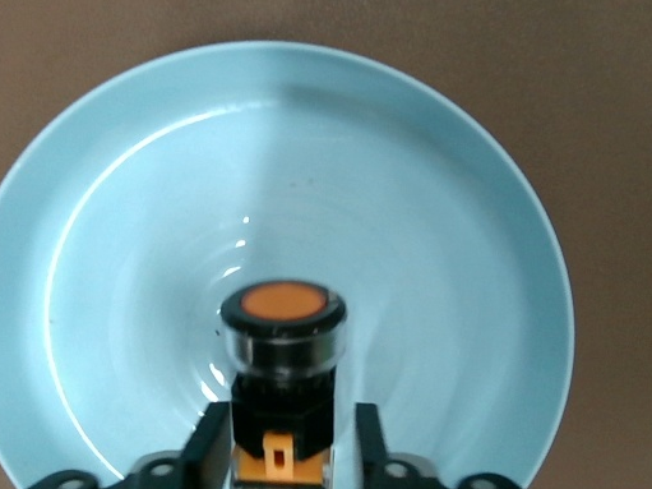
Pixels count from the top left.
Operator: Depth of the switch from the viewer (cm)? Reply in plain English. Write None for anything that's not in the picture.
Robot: Looking through the camera, the switch is about 12.4 cm away.
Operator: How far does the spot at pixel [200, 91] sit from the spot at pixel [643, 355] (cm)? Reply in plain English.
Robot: Measured in 3D, the distance from the spot at pixel [643, 355] to the spot at pixel [200, 91] is 17.4 cm.
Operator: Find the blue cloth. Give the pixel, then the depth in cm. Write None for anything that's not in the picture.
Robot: None
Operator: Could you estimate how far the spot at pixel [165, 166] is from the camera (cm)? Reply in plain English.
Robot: The spot at pixel [165, 166] lies at roughly 15.3 cm from the camera.
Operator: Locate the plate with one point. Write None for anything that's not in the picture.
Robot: [139, 243]
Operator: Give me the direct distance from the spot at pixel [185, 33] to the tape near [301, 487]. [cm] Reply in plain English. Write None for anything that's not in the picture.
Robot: None
